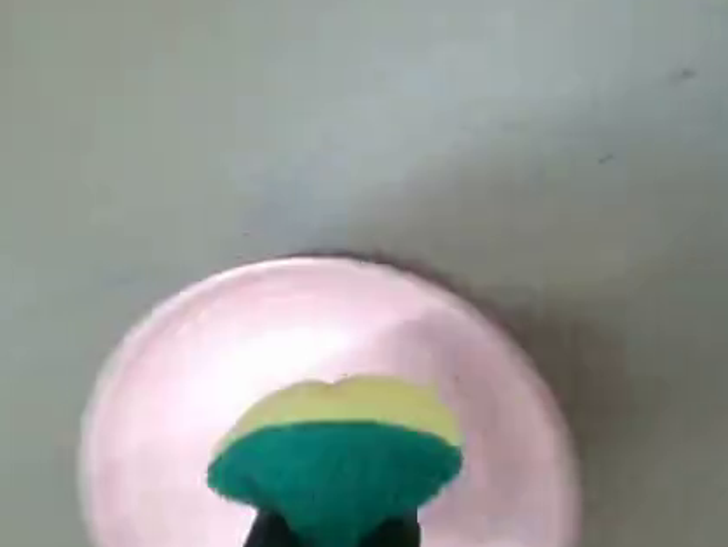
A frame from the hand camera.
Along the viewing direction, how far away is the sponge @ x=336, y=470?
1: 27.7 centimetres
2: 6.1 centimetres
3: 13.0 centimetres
3
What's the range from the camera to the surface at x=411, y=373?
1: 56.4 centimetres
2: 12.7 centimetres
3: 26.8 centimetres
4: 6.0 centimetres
3
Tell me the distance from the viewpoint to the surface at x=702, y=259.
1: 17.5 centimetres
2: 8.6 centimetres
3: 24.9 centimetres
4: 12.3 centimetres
3
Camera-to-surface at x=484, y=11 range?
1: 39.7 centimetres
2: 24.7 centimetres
2
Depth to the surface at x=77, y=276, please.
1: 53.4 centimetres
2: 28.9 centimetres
2
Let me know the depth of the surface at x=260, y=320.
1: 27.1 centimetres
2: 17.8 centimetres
1
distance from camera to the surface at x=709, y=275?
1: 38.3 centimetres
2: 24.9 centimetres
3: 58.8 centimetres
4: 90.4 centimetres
2
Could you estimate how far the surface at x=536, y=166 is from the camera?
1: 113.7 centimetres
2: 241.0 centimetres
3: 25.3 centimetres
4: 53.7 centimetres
3
